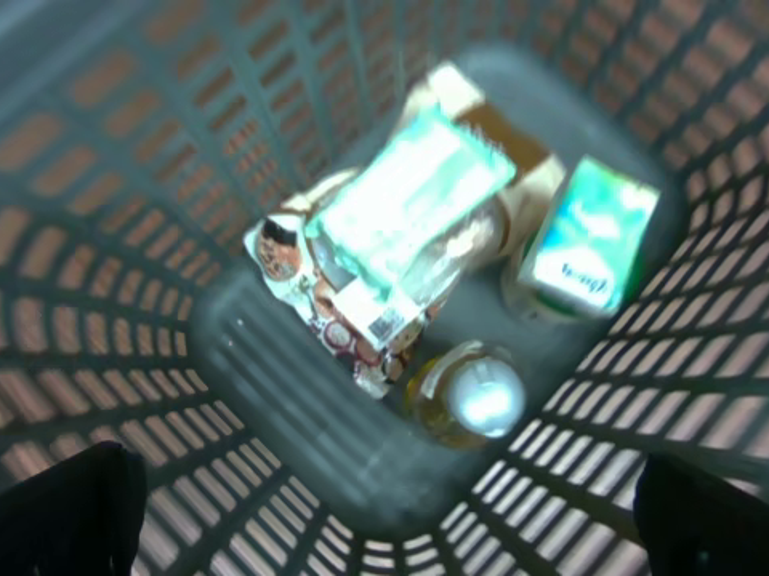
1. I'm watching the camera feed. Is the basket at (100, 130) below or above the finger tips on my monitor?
In the camera image, the basket at (100, 130) is above the finger tips.
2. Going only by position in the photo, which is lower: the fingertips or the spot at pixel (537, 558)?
In the photo, the spot at pixel (537, 558) appears lower than the fingertips.
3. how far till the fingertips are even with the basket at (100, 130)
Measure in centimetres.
I'd say 14.5cm.
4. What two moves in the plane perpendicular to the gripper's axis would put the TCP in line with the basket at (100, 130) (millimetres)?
The gripper should go 115mm left and 38mm up.
